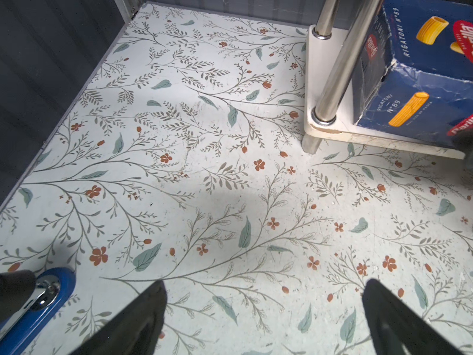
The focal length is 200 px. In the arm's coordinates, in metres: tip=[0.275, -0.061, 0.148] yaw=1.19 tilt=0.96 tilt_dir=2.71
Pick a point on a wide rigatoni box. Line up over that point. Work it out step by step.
Wide rigatoni box: at (452, 70)
Spot straight below the gripper: (253, 293)
Gap right in the image ≈ 0.175 m
Gap up in the image ≈ 0.168 m
Image right, in the arm's axes = (cos(yaw), sin(yaw)) = (cos(1.19), sin(1.19)) = (0.372, 0.928)
Image up, in the arm's axes = (-sin(yaw), cos(yaw)) = (-0.928, 0.372)
Move = gap right × image right + gap up × image up = 0.175 × (0.372, 0.928) + 0.168 × (-0.928, 0.372) = (-0.091, 0.225) m
Goal = tip + move = (0.275, -0.061) + (-0.091, 0.225) = (0.184, 0.164) m
Distance to move = √((-0.091)² + 0.225²) = 0.243 m
Lined up before the move (within 0.02 m)? 0.243 ≥ 0.02, so no
